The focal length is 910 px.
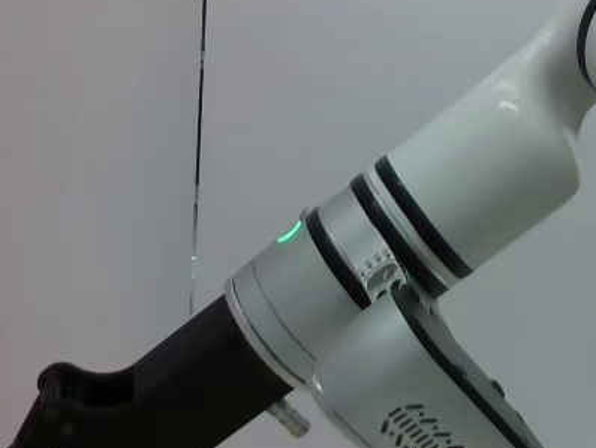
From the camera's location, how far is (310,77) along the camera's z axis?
90.4cm

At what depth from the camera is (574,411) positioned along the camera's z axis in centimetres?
77.8

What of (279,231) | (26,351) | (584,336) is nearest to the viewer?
(26,351)

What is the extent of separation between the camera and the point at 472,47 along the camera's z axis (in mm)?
854

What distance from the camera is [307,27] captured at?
0.911 m

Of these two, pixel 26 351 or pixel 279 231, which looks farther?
pixel 279 231

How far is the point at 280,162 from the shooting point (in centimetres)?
90.2

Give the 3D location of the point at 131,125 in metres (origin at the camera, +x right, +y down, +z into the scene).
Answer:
(-0.150, -0.089, 0.837)

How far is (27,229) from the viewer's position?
706mm

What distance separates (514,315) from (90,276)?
0.370 metres

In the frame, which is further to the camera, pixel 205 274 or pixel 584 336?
pixel 205 274

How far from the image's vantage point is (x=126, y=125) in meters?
0.830

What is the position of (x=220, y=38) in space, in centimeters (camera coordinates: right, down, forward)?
(-7.7, -18.7, 93.9)

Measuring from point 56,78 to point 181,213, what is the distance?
0.210 metres

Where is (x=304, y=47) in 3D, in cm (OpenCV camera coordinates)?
(0.7, -17.4, 90.9)

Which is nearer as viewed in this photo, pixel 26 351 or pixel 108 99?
pixel 26 351

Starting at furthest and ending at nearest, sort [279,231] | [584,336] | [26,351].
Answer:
[279,231] → [584,336] → [26,351]

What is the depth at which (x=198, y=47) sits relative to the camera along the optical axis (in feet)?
3.088

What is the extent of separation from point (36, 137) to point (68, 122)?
0.136ft

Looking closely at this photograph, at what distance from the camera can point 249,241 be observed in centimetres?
90.3

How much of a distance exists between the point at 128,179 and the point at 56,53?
0.132m

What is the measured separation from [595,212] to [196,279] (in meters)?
0.387

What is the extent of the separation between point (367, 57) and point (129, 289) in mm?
316
